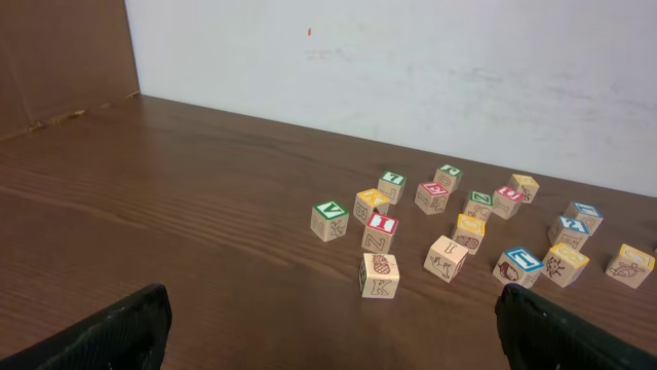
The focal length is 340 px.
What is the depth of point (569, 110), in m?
0.529
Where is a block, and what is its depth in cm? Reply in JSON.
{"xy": [380, 270], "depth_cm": 29.7}
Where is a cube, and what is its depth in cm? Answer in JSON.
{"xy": [448, 253], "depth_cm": 32.9}
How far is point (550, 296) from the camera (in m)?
0.335
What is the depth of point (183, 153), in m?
0.497
